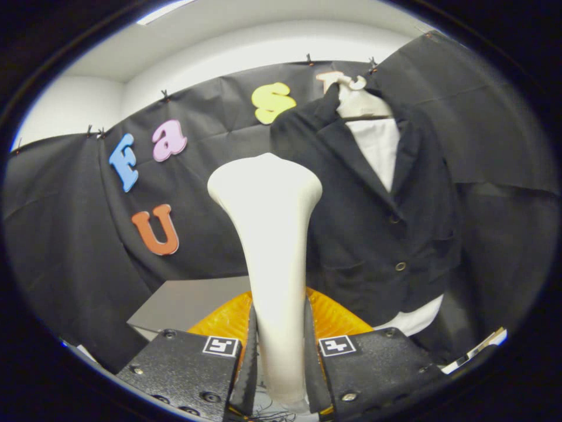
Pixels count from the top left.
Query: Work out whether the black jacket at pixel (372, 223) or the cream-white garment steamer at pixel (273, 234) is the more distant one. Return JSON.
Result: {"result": "black jacket"}
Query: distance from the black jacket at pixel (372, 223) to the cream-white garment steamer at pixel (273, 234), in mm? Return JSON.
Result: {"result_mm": 267}
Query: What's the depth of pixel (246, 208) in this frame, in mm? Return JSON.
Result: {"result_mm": 127}
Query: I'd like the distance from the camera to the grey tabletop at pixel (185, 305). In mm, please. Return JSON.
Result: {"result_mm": 450}
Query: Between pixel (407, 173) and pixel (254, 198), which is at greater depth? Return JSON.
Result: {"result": "pixel (407, 173)"}
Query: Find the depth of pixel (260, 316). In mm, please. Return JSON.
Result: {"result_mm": 99}
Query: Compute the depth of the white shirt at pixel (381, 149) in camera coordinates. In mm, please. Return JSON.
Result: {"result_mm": 318}
